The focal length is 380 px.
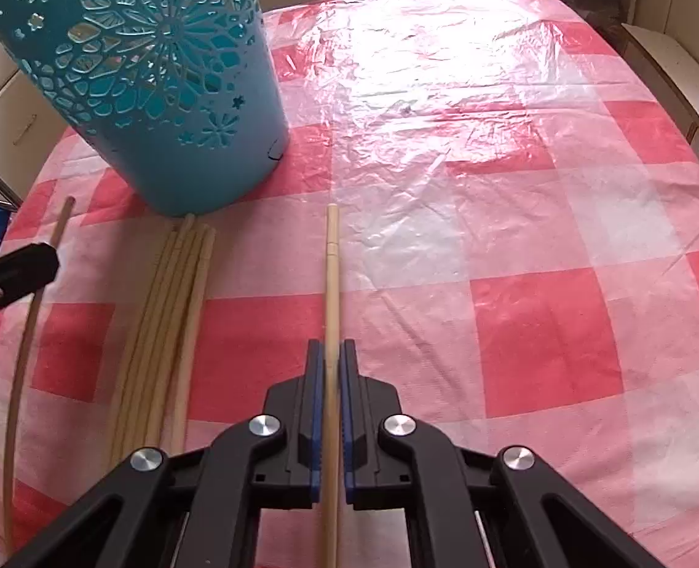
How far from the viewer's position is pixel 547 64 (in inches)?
7.56

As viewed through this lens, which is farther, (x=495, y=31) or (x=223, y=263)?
(x=495, y=31)

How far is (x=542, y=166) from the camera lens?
158 mm

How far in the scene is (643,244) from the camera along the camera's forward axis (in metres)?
0.129

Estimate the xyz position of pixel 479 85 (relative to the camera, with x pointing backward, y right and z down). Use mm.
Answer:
(-191, 79, -116)

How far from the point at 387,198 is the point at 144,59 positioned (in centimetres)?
11.7

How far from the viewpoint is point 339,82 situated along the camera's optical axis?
215 millimetres

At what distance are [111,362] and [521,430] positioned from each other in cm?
17.3

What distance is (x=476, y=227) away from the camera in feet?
0.493

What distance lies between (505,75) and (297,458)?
22.9 cm

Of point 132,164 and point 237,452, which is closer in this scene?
point 237,452

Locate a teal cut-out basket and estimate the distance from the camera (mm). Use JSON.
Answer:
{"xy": [149, 75], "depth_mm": 107}

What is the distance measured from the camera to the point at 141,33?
9.2 centimetres

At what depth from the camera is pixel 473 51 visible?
208 mm

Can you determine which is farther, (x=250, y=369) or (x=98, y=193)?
(x=98, y=193)

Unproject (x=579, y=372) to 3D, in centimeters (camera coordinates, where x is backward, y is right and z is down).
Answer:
(-11.5, 8.3, 3.3)

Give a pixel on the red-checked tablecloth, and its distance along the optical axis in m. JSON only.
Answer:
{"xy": [517, 216], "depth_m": 0.149}

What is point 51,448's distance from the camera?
0.426 feet

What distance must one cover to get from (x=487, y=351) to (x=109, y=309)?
0.573ft
